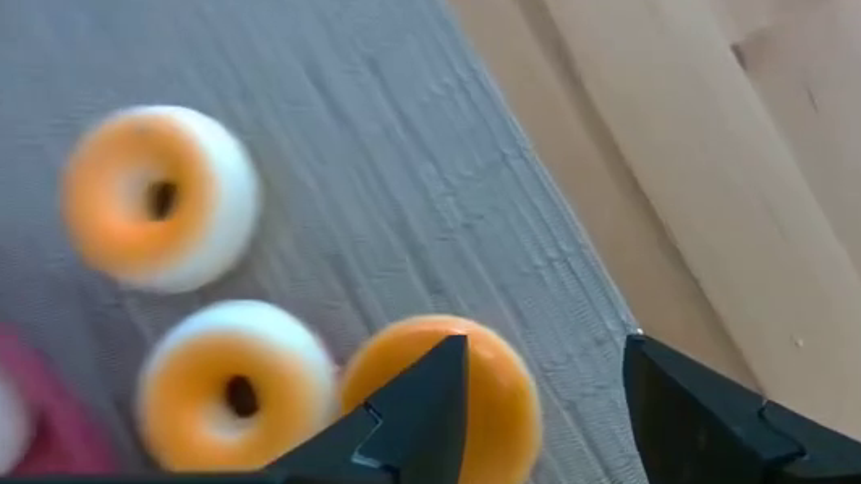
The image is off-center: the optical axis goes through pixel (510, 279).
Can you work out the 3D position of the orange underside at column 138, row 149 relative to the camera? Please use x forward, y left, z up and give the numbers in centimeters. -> 13.1, 9.3, 3.2
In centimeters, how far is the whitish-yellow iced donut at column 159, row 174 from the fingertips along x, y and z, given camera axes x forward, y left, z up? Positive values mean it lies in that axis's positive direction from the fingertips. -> 2.2, 9.8, 4.4
